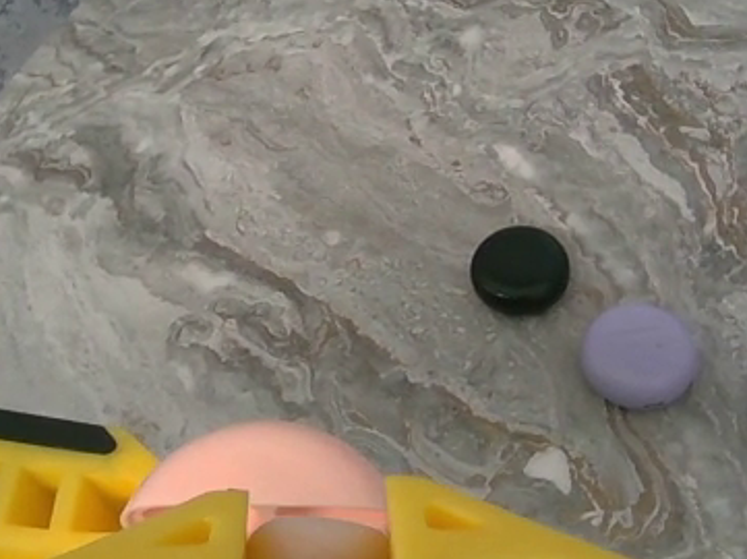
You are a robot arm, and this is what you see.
width (the black round disc at (522, 266)): 4.7 centimetres
front-most of the black round disc at (522, 266), the marble at (214, 218): The black round disc
Euclidean distance the black round disc at (522, 266) to the marble at (214, 218): 20.2 centimetres
